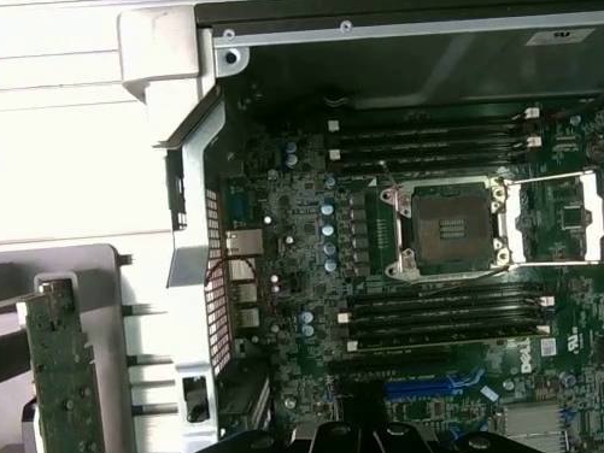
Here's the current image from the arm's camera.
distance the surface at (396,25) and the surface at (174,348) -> 167 mm.
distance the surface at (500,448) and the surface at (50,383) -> 296 mm.
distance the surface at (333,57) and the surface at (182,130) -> 88 mm.
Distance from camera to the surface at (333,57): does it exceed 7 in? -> Yes.
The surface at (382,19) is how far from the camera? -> 204 mm.
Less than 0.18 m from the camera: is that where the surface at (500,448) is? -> Yes.
